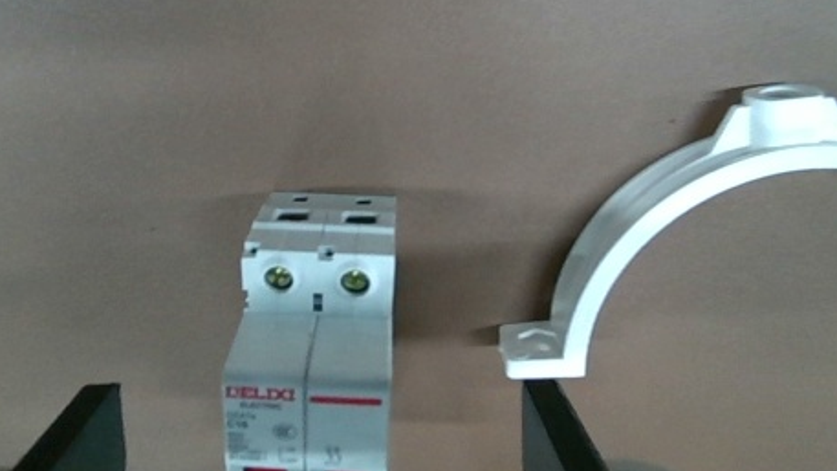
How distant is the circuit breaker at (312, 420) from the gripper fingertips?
about 1.6 cm

